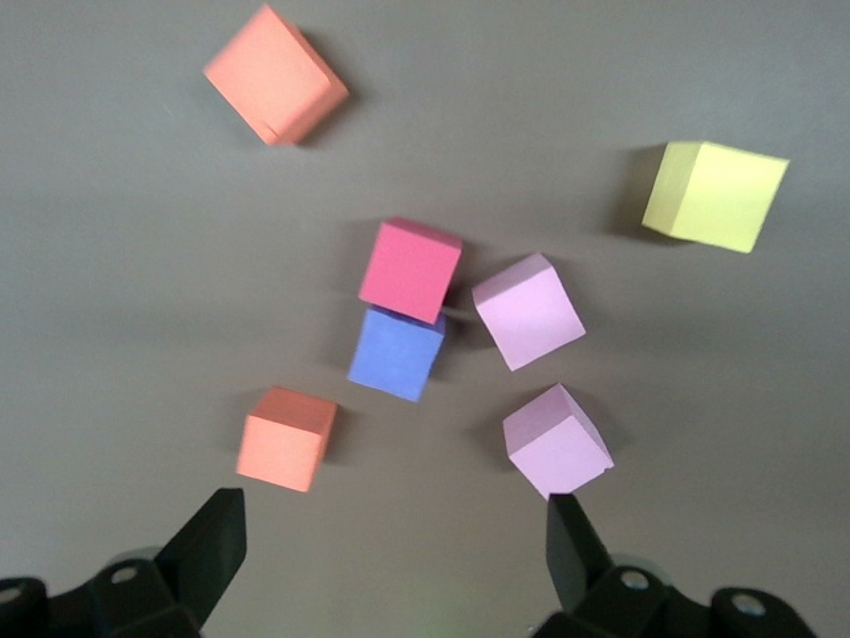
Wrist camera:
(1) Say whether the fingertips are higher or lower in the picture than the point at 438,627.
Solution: higher
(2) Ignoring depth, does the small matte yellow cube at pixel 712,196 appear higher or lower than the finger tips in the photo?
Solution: higher
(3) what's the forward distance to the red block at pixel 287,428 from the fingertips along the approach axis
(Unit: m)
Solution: 0.261 m
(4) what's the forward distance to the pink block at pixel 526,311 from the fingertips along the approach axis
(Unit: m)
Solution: 0.228 m
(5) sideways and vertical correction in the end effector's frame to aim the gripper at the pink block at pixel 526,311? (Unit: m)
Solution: right by 0.083 m, up by 0.052 m
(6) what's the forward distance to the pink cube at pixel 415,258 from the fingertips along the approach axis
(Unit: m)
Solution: 0.222 m
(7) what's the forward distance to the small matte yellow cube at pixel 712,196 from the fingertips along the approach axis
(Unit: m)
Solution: 0.201 m
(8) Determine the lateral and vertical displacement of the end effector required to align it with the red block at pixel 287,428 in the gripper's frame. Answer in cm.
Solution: left by 10.8 cm, down by 4.7 cm
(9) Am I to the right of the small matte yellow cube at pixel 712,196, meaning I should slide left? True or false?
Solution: false
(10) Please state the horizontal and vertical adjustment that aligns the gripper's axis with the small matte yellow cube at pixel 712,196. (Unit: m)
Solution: right by 0.205 m, up by 0.134 m
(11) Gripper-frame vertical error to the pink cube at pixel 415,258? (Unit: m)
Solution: up by 0.092 m
